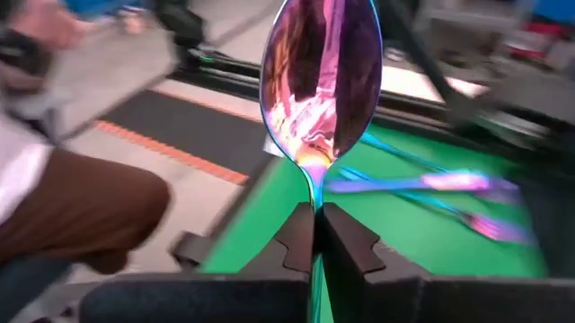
Depth to pixel 420,180, please. Answer: 0.33 metres.
which is deeper pixel 101,82 or pixel 343,205 Answer: Pixel 101,82.
which of pixel 481,286 and pixel 84,50 does the camera see from farther away Answer: Pixel 84,50.
How far away does pixel 191,215 sit from the point where this was shot? Answer: 1.21 metres.
